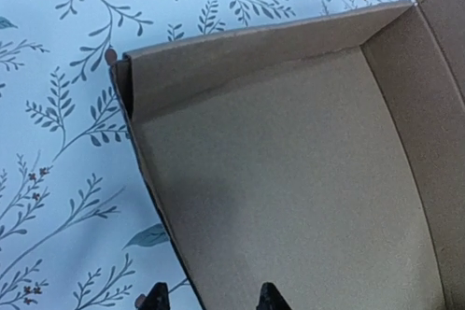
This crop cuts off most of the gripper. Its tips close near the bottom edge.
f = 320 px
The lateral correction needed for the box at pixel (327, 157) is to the right.
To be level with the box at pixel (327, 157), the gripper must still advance 106mm.
